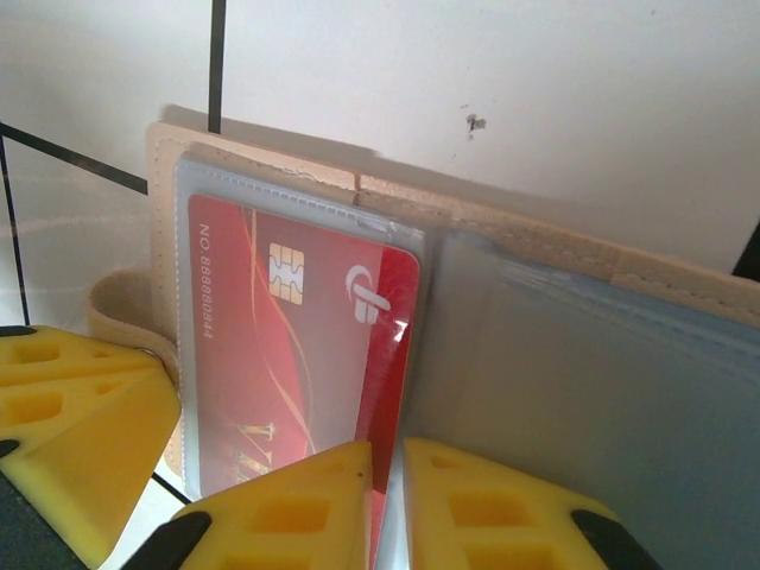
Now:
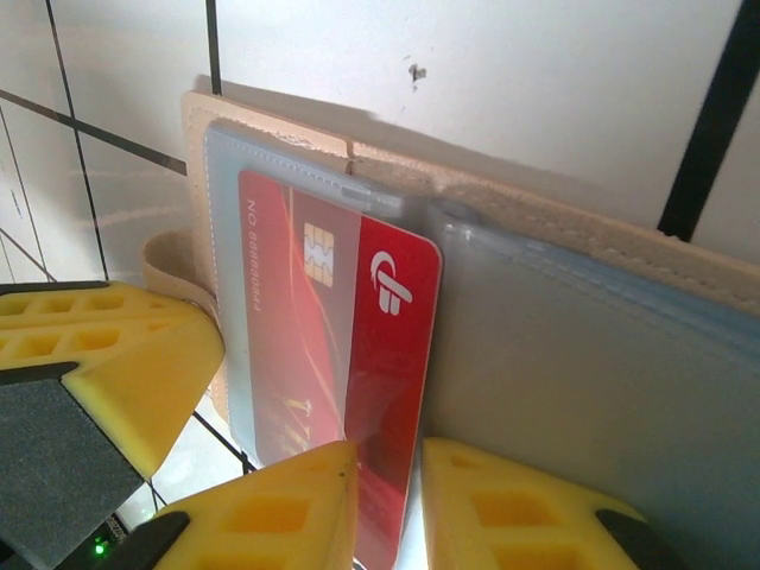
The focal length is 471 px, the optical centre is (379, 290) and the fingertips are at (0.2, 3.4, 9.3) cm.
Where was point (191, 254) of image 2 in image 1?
[149, 296]
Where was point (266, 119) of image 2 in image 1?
[257, 151]
